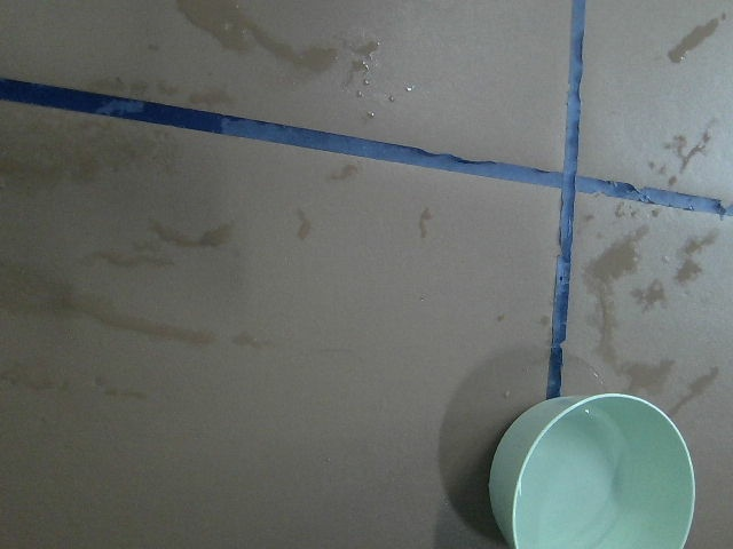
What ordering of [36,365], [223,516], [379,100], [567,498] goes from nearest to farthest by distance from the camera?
1. [36,365]
2. [223,516]
3. [379,100]
4. [567,498]

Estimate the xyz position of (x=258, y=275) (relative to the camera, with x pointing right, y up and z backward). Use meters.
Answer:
(-0.057, 0.001, -0.278)

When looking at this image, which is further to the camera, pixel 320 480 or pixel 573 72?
pixel 573 72

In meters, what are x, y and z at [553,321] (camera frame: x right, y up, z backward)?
(0.116, -0.027, -0.330)

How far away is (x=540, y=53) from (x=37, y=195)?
11.45 inches

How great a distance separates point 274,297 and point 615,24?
11.08 inches

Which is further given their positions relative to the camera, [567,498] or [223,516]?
[567,498]

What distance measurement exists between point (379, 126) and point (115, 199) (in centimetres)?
14.3

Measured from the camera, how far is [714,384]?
36.7 centimetres

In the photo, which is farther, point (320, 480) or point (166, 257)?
point (320, 480)

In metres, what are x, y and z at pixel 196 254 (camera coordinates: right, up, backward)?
(-0.086, 0.012, -0.270)

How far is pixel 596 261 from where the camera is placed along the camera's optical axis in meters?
0.340

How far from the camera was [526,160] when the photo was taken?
32.5 cm

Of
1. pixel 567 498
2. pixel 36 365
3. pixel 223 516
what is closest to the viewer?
pixel 36 365

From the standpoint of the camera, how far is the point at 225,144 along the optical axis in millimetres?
274

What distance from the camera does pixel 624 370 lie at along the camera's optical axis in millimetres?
345

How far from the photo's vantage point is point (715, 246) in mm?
368

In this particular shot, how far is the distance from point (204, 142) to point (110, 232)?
64 mm

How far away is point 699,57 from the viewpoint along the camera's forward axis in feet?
1.199

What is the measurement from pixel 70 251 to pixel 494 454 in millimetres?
255

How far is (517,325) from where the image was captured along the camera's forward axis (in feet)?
1.059

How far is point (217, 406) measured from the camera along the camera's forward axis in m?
0.272

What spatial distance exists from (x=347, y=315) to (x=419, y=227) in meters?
0.065
